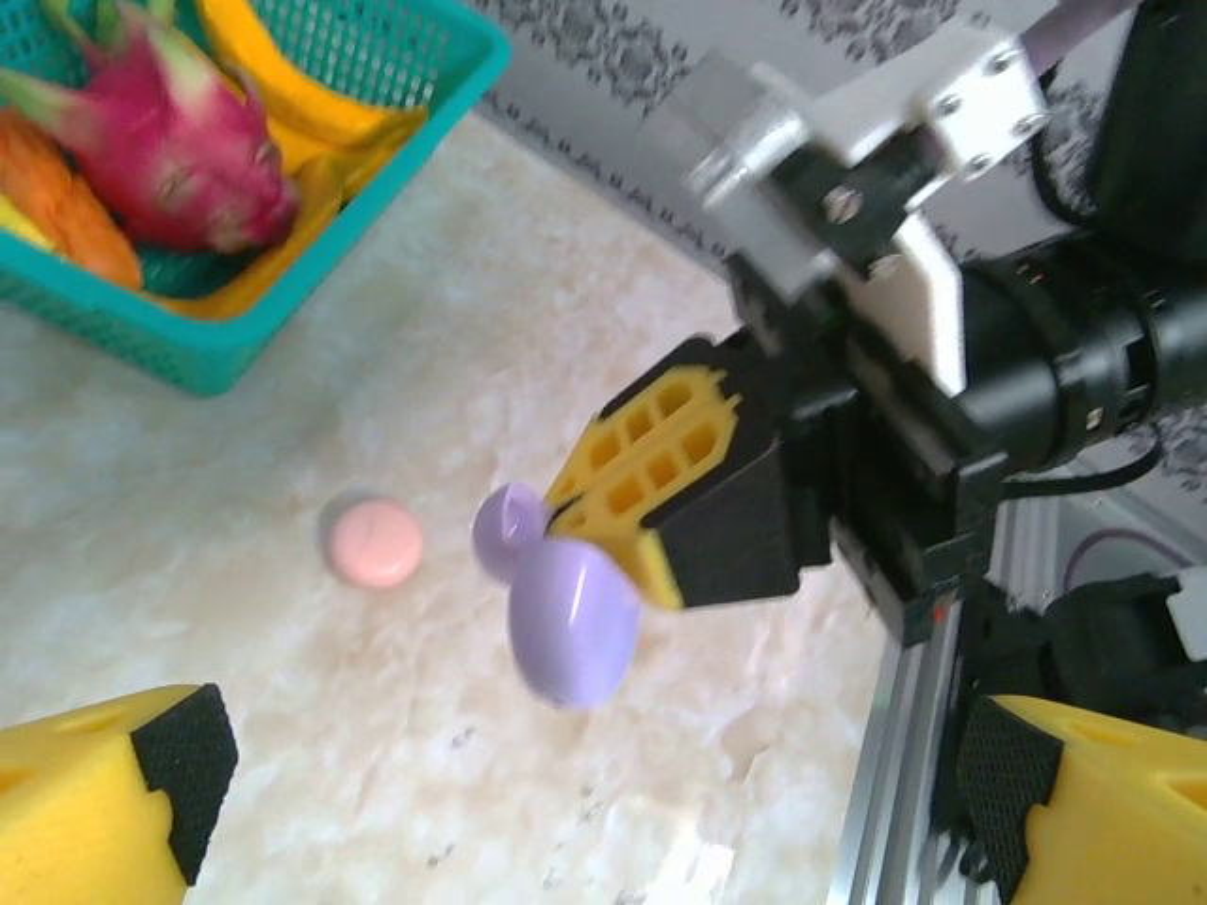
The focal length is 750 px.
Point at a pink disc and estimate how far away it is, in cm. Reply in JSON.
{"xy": [374, 545], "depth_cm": 38.5}
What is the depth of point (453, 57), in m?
0.527
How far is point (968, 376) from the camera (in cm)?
17.6
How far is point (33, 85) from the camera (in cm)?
36.0
